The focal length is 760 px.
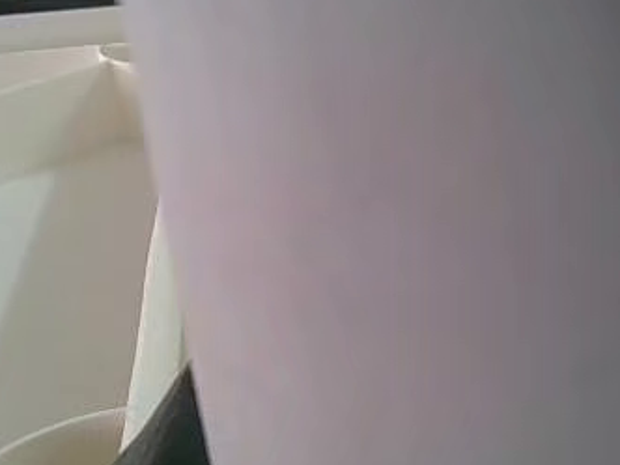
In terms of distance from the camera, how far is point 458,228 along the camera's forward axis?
0.046 metres

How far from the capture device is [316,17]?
4.6cm

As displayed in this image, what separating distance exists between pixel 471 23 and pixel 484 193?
0.010 metres

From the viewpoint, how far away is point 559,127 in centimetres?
4.3

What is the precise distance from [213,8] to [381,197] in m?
0.017

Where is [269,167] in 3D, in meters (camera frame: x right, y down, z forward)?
(-0.003, -0.004, 0.051)

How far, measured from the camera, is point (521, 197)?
45 mm

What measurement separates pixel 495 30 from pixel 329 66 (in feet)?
0.034

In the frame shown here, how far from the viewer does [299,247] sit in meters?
0.051

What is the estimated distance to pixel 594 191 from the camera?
0.044 metres

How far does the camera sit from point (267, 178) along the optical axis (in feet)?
0.168

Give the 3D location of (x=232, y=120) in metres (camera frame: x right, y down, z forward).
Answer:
(-0.005, -0.008, 0.052)

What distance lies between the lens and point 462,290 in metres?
0.047

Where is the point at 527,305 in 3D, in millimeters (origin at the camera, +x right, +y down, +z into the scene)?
(14, 5, 47)

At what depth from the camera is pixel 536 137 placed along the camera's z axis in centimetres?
4.4
